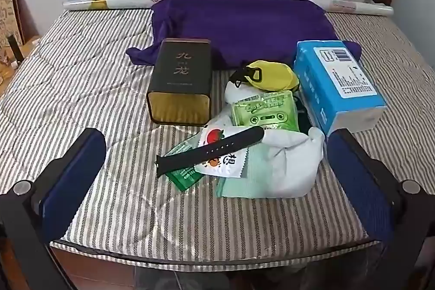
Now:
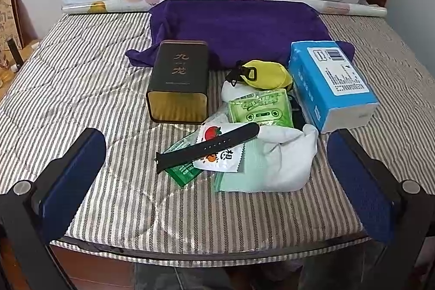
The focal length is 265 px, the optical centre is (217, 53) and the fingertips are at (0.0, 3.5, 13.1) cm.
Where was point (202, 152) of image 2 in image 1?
[204, 156]
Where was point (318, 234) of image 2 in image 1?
[322, 242]
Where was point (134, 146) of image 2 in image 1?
[134, 149]
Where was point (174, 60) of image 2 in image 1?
[176, 59]
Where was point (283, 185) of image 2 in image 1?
[287, 191]
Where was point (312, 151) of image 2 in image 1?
[318, 156]
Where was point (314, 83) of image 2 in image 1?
[321, 85]
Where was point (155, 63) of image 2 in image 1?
[157, 62]
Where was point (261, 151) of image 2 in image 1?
[266, 156]
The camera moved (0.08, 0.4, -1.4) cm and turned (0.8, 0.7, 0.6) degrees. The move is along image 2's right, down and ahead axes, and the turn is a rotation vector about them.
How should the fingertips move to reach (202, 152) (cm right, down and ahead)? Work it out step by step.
Same point in image 1: (204, 156)
Lens distortion: small
Corrected for the turn = (204, 156) rotated by (-0.8, -0.7, -0.6) degrees = (202, 161)
Shift in y = 161 - 152 = 9 px, too small to triangulate
Depth by eye ≈ 29.9 cm
Right of the camera ≈ -1.8 cm
Down from the camera ≈ 11.8 cm
From the fingertips = (right, down, depth) - fingertips = (-1.8, 11.8, 29.9) - (0.0, 3.5, 13.1) = (-1.8, 8.3, 16.8) cm
Between the fingers? no
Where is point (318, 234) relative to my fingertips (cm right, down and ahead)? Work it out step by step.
Same point in image 1: (322, 242)
Lens distortion: too large to triangulate
Depth by eye ≈ 23.2 cm
Right of the camera ≈ 11.4 cm
Down from the camera ≈ 20.5 cm
From the fingertips = (right, down, depth) - fingertips = (11.4, 20.5, 23.2) - (0.0, 3.5, 13.1) = (11.4, 17.0, 10.1) cm
Between the fingers? no
